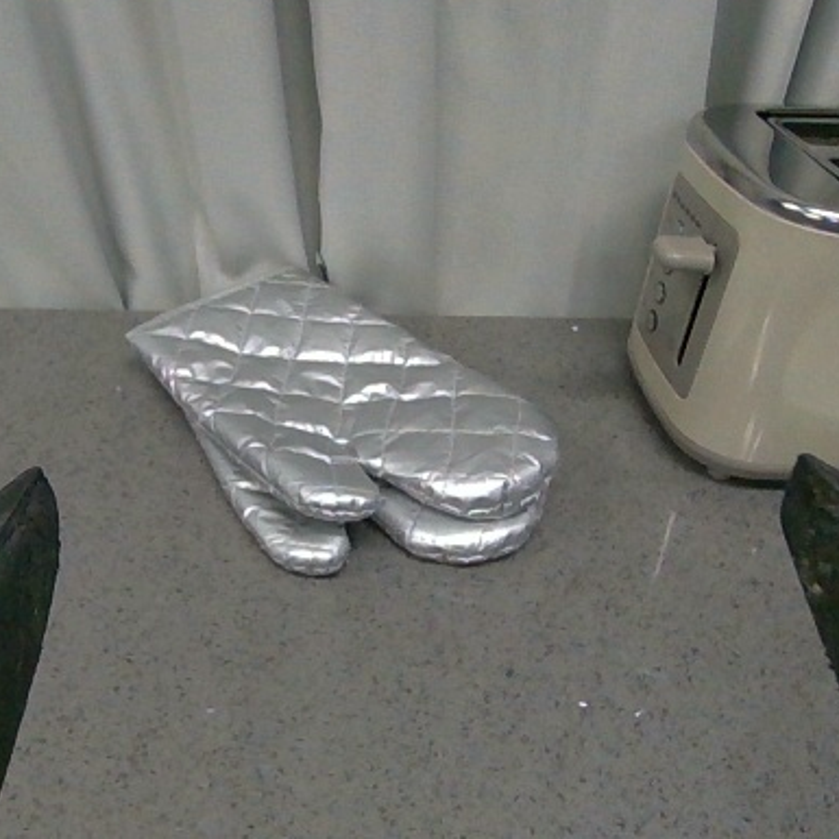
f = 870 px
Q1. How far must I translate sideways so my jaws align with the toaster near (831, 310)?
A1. right 24.8 cm

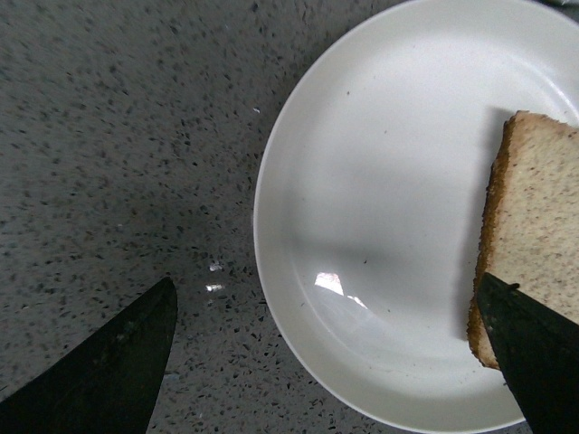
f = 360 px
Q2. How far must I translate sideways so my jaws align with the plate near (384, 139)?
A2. right 3.2 cm

